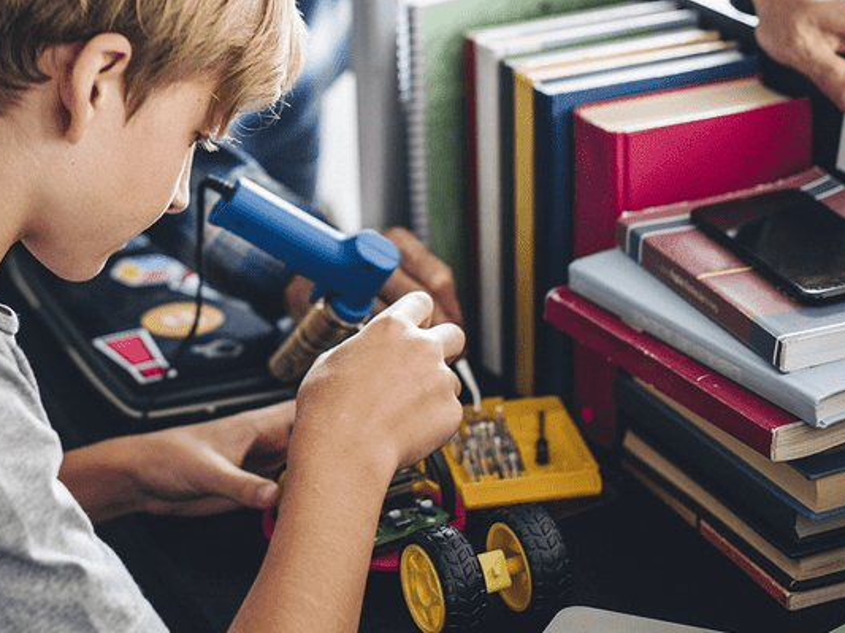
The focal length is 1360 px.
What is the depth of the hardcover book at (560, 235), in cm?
114.0
